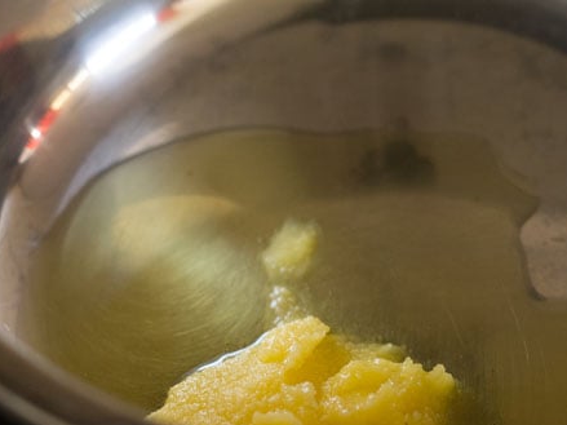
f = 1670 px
Input: How much distance separates the camera from the solid ghee chunk seen at x=315, y=394? In centimeters, please. Roughly is fine. Digits only.
Output: 33
Input: Judging from the image, how far is the melted ghee pool seen at x=360, y=275 from the solid ghee chunk seen at x=315, y=394? In centimeters, please. Roughly is fine. Digits only.
Output: 5
